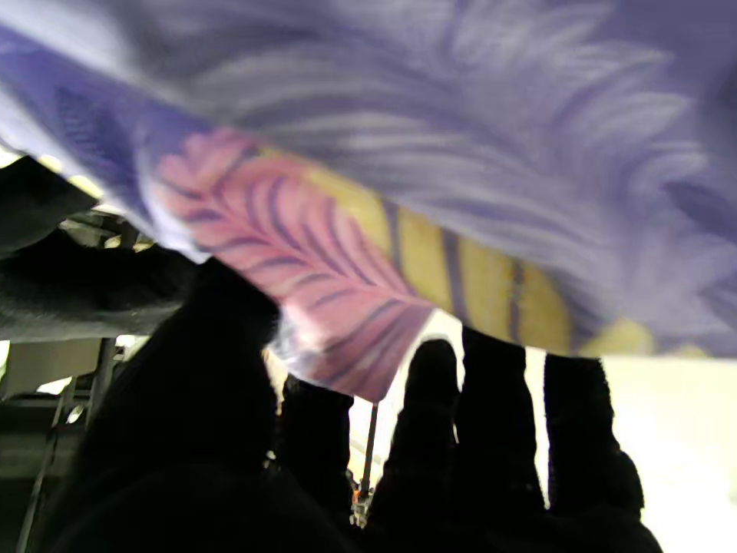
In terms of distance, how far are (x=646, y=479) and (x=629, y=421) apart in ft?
0.245

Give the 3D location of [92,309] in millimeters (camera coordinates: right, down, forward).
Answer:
(-116, 14, 187)

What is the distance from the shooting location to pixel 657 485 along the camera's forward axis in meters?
0.498

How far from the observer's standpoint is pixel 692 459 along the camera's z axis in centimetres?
47.1

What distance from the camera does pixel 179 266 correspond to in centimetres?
19.0

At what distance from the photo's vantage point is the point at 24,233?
158 millimetres

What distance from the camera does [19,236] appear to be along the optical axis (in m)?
0.159

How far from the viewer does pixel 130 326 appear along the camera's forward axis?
202 millimetres

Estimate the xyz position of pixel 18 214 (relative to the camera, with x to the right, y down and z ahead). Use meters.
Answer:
(-0.120, -0.021, 0.153)

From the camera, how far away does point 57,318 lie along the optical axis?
0.188 meters

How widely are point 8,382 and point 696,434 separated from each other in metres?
1.270

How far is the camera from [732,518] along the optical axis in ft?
1.437
